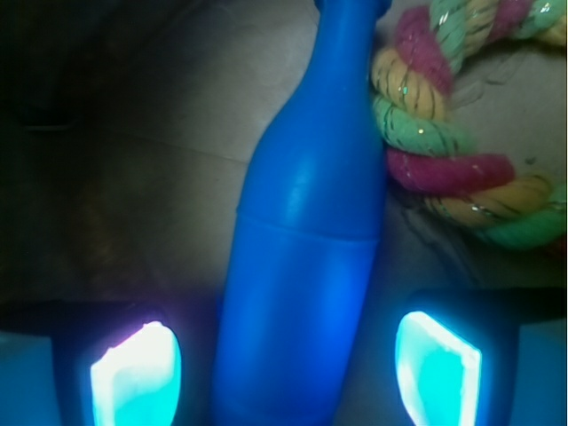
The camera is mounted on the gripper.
For this photo, is point (141, 282) or point (499, 208) closer to the camera?
Of point (141, 282) and point (499, 208), the shallower in depth is point (499, 208).

Report the depth value at point (299, 381).
The camera depth at point (299, 381) is 66 millimeters.

Work out how far point (387, 35) is from the camera's viewpoint.
The depth of point (387, 35) is 79 millimeters.

